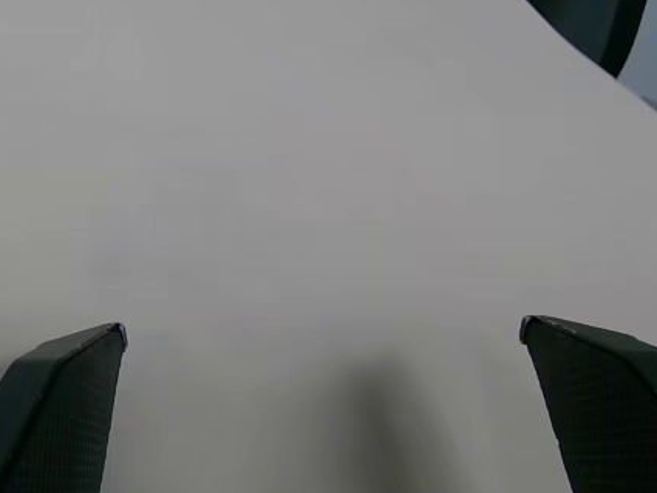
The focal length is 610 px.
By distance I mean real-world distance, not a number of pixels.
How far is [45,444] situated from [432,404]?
0.251ft

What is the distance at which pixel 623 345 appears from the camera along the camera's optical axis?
8.3cm

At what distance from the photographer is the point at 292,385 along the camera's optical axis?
0.372 feet

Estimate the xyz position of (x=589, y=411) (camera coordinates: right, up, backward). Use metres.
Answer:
(0.036, -0.023, -0.086)

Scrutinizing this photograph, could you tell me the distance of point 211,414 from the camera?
4.04 inches

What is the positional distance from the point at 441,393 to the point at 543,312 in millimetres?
35

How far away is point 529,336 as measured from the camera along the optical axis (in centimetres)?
10.4

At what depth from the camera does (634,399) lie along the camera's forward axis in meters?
0.08

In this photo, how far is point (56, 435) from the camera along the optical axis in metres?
0.07

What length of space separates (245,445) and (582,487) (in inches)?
2.04

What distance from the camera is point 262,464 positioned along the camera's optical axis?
0.330 ft

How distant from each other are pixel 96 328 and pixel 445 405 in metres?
0.07

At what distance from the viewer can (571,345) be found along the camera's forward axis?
0.300 feet

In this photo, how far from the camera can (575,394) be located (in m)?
0.09

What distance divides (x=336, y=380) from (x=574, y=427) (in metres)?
0.04

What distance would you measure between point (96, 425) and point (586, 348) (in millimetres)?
69

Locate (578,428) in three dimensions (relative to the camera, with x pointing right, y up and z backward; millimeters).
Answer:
(36, -26, -89)

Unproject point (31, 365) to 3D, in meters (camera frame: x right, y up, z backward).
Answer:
(-0.036, -0.014, -0.070)
